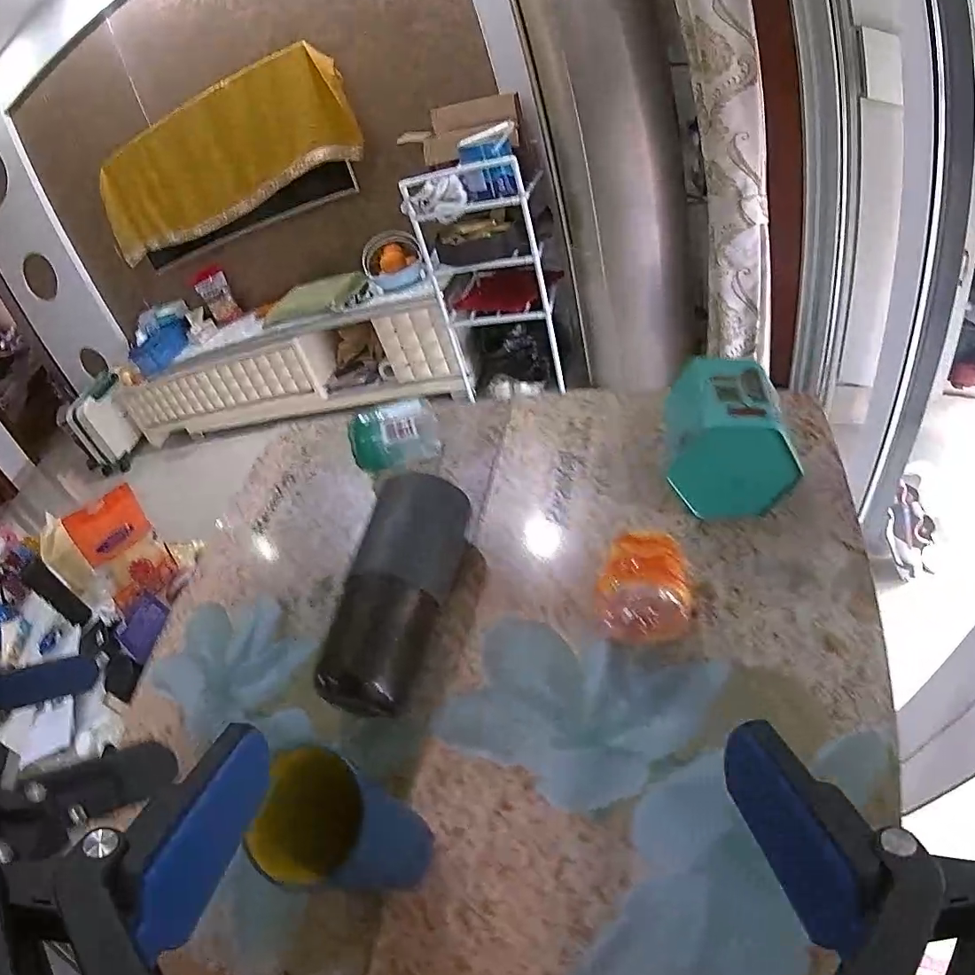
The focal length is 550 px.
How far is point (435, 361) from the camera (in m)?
1.77
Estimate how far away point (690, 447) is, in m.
0.36
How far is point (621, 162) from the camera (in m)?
1.04
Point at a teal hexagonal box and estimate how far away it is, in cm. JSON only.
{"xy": [729, 456], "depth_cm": 36.2}
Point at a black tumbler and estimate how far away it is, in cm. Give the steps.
Location: (400, 577)
Endpoints: (350, 712), (439, 477)
Apparent size = sqrt((439 - 350)^2 + (712 - 477)^2) = 251 px
Physical size ≈ 18.4 cm
Distance = focal length * physical size / apparent size = 550 * 18.4 / 251 = 40.3 cm
